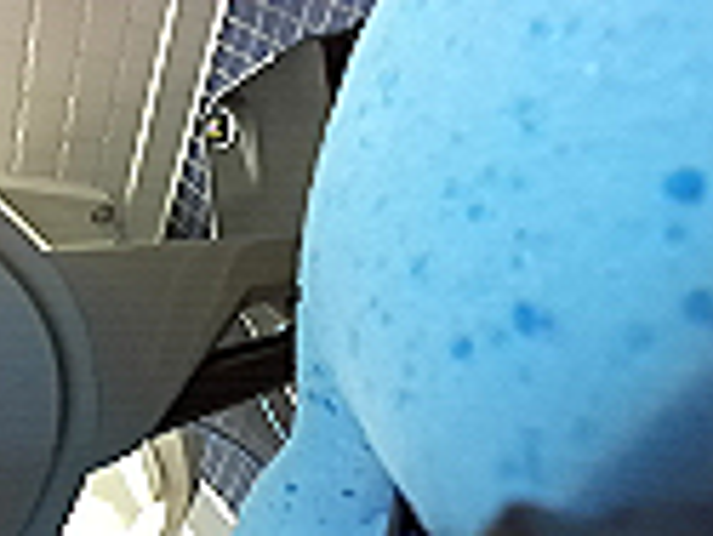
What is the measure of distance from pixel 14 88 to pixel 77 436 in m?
0.903

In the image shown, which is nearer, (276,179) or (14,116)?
(276,179)

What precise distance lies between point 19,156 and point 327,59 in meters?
0.637

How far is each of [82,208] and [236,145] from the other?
1.559 ft

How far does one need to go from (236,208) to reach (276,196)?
7.8cm

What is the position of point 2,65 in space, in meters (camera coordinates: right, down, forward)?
(-0.564, -0.323, 0.799)

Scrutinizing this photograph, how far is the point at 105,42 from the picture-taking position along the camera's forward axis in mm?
882

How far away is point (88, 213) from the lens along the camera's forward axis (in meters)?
0.969

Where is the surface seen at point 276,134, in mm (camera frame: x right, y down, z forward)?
(-98, -165, 615)

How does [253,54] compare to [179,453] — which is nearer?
[179,453]

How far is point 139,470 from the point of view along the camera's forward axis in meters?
0.647

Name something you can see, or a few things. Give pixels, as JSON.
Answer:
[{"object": "sponge", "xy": [584, 242]}]

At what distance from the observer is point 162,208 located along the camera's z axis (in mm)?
1114

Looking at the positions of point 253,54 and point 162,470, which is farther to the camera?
point 253,54

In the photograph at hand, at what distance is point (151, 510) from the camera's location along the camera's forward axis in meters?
0.659

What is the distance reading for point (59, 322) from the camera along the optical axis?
13.8cm

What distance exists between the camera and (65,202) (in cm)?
93.0

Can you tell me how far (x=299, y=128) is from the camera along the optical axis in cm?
59.2
